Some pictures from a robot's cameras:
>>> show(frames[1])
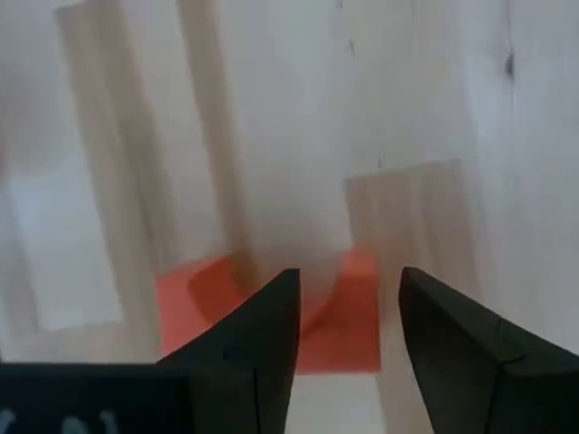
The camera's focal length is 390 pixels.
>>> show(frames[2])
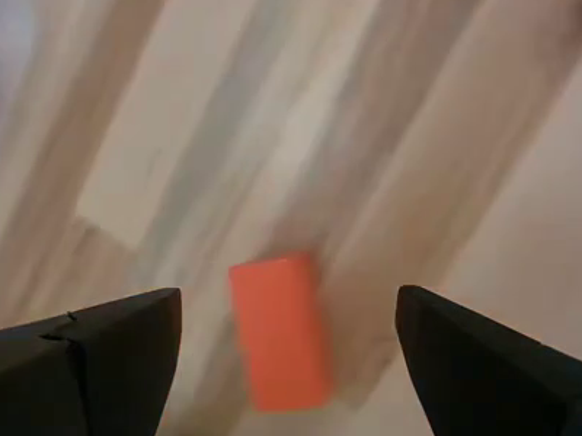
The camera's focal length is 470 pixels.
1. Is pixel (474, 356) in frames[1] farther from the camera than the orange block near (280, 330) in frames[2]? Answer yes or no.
no
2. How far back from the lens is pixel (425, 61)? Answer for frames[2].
20.8 centimetres
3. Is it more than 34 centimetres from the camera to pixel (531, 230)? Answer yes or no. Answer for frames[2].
no
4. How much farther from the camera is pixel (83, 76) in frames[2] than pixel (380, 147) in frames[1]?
12.5 centimetres
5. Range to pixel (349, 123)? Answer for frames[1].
11.7 centimetres
